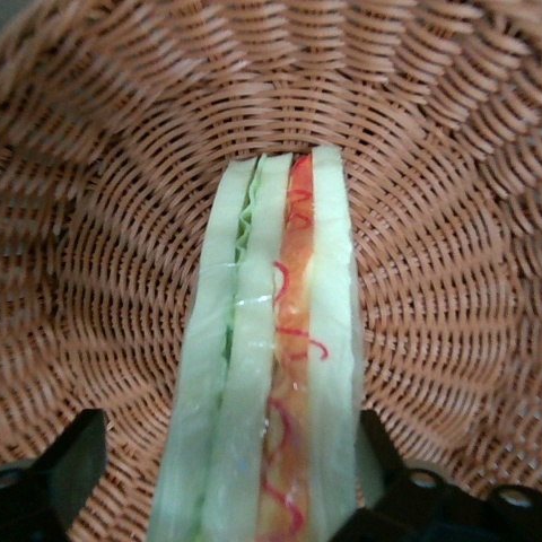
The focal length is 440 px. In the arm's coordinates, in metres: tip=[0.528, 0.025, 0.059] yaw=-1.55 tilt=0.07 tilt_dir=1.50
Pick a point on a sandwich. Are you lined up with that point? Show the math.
Sandwich: pixel (269, 395)
Spot straight below the gripper: (233, 417)
Error right in the image ≈ 0.016 m
Error up in the image ≈ 0.027 m
Image right, in the arm's axes = (cos(yaw), sin(yaw)) = (cos(-1.55), sin(-1.55)) = (0.021, -1.000)
Image up, in the arm's axes = (-sin(yaw), cos(yaw)) = (1.000, 0.021)
Move = error right * image right + error up * image up = 0.016 * (0.021, -1.000) + 0.027 * (1.000, 0.021) = (0.027, -0.015) m
Target = tip + move = (0.528, 0.025) + (0.027, -0.015) = (0.555, 0.010) m
Length of the move = sqrt(0.027^2 + (-0.015)^2) = 0.031 m
Lined up (within 0.02 m)? 0.031 >= 0.02, so no
